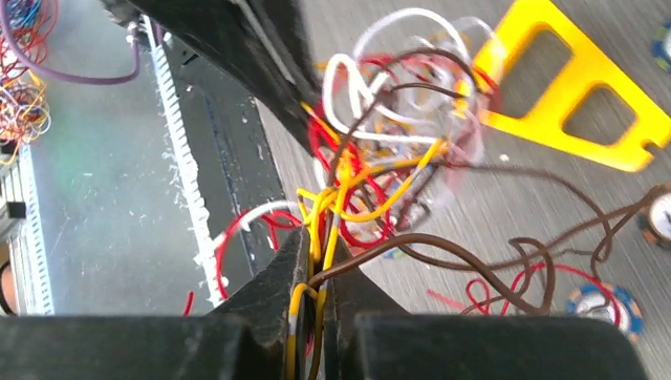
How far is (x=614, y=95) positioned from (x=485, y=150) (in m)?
0.085

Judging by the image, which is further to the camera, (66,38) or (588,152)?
(66,38)

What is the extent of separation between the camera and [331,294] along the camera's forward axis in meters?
0.092

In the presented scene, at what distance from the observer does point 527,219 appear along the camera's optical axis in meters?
0.307

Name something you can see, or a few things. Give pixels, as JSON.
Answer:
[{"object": "cables", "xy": [383, 147]}]

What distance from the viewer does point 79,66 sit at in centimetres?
65.6

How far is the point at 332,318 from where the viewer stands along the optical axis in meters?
0.079

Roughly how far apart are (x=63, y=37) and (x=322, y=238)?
741 mm

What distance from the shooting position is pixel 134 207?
0.554 meters

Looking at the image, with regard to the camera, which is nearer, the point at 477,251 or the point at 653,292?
the point at 653,292

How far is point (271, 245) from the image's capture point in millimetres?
432

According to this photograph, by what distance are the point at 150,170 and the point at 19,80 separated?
1.111ft

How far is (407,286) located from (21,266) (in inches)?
26.62

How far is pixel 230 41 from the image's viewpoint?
13.9 cm

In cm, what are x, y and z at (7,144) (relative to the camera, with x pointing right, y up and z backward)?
(-54.0, 7.5, -72.9)

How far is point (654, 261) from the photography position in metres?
0.268

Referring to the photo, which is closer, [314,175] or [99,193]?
[314,175]

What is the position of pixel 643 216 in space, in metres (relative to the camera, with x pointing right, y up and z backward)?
(0.182, -0.016, -0.270)
